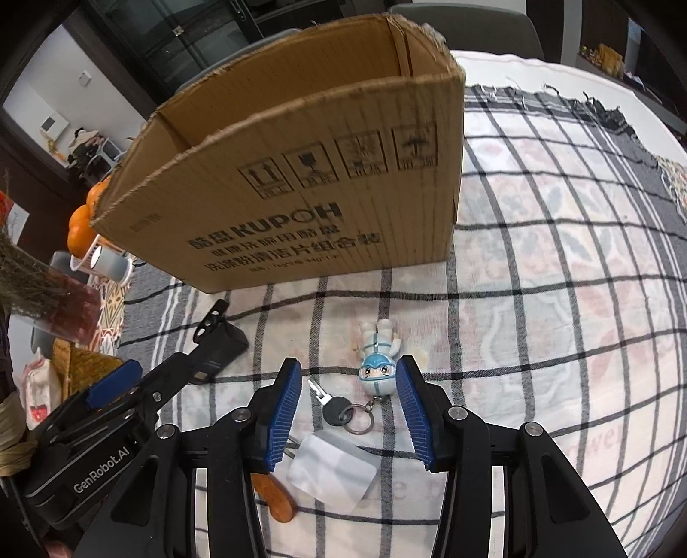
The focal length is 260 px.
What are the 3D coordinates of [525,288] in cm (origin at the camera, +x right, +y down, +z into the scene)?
(13.7, -0.5, 17.1)

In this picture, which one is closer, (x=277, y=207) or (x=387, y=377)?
(x=277, y=207)

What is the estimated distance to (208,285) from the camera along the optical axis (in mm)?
223

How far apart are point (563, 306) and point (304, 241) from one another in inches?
7.89

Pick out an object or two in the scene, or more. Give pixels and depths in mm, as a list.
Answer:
- black-headed key (333, 406): 179 mm
- small white-and-blue figurine keychain (378, 365): 160 mm

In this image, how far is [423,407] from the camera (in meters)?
0.081

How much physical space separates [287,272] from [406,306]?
96 millimetres

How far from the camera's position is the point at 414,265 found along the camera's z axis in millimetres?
202

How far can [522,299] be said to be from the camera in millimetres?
169

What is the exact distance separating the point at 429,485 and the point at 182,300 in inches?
11.80

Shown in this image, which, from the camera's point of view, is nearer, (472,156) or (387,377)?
(387,377)

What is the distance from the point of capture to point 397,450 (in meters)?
0.160

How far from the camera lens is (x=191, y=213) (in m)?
0.121

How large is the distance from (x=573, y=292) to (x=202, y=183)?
0.260 metres

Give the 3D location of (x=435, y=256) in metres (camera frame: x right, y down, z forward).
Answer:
(0.064, -0.028, 0.184)

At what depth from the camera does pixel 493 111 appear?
0.240 metres

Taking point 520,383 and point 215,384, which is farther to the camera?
point 215,384

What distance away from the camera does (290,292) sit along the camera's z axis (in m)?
0.224
